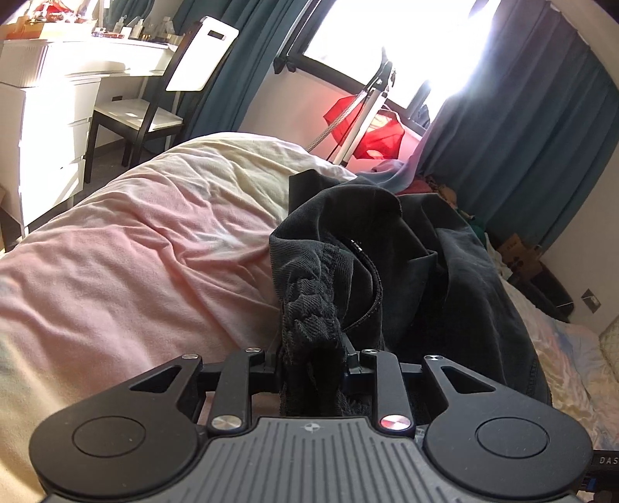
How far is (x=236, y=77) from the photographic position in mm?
1440

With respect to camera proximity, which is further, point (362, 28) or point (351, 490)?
point (362, 28)

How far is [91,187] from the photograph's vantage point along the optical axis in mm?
1179

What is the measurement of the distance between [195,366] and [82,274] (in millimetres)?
181

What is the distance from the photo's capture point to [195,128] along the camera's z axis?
5.188 feet

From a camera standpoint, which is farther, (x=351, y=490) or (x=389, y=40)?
(x=389, y=40)

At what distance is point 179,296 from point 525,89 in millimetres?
2095

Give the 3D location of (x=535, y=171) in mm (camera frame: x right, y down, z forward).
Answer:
(1551, -680, 1472)

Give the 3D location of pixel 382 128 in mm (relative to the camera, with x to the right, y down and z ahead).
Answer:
(342, -693, 1268)

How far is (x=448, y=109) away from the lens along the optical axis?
1.263 meters

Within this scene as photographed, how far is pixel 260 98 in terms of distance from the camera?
62.38 inches

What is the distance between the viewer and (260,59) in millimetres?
1390

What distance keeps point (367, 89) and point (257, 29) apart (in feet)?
3.008

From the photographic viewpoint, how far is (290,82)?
152.4 cm

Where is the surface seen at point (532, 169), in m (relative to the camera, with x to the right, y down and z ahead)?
(1.520, -0.691, 1.468)

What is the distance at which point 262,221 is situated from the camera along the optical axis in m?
0.385

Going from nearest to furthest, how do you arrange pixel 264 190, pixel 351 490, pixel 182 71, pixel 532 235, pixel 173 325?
pixel 351 490 → pixel 173 325 → pixel 264 190 → pixel 182 71 → pixel 532 235

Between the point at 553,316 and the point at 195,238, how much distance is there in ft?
5.469

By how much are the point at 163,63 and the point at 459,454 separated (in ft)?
5.266

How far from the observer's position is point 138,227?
25.1cm

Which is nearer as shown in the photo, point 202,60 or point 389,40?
point 202,60

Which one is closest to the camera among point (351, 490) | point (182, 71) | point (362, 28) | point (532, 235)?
point (351, 490)

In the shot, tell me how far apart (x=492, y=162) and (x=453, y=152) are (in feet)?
1.027
